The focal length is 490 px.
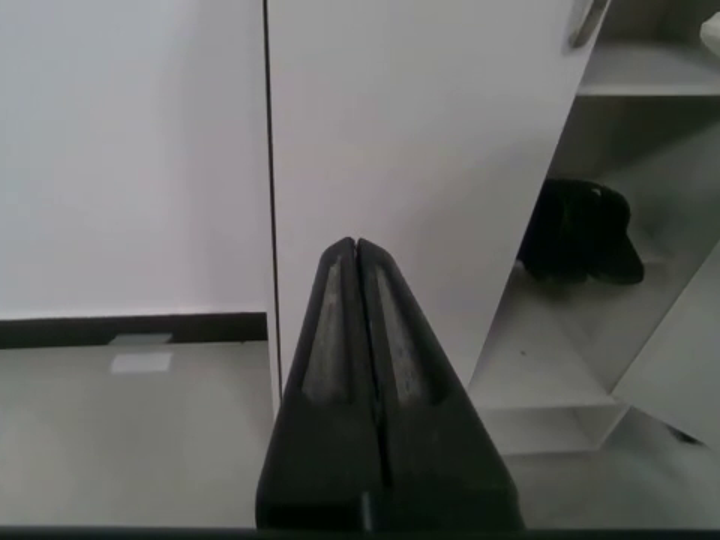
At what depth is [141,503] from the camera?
1.975 ft

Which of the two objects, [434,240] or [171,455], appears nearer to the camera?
[434,240]

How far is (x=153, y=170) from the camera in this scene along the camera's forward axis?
60.3cm

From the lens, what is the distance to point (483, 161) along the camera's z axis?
0.404 m

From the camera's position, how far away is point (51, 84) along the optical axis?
51.8 centimetres

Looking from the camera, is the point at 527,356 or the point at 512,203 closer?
the point at 512,203

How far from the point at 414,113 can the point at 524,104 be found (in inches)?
3.26

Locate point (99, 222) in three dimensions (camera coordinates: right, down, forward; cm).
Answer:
(-35.8, -6.5, 63.9)

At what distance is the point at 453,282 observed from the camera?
0.482 metres

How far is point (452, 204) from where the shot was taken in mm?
425

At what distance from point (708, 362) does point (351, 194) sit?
456mm

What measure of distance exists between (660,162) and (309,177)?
44.4cm

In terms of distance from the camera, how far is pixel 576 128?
26.88 inches

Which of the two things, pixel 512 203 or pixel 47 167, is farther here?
pixel 47 167

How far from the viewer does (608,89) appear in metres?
0.432

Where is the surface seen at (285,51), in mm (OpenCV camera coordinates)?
(-50, -146, 325)

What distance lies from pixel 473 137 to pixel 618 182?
0.373 m

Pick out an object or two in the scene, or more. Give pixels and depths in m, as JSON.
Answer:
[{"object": "grey floor", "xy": [63, 405], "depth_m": 0.685}]
